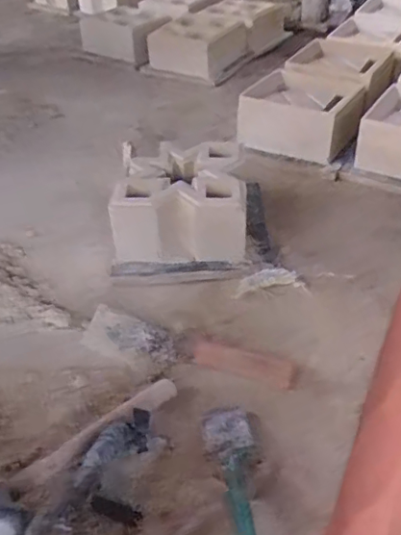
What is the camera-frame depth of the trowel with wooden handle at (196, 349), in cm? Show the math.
Edge pixels: (86, 327), (292, 387)
Physical size across the view ~ 27.6 cm
Size in pixels = sqrt((292 - 86)**2 + (387 - 327)**2) = 215 px
Focal length ~ 560 px
Distance = focal length * physical size / size in pixels = 560 * 27.6 / 215 = 71.9 cm
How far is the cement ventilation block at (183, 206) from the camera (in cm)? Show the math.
Edge pixels: (107, 204), (247, 204)
Physical size across the view ~ 22.9 cm
Size in pixels = 247 - 107 = 140 px
Distance = focal length * physical size / size in pixels = 560 * 22.9 / 140 = 91.6 cm
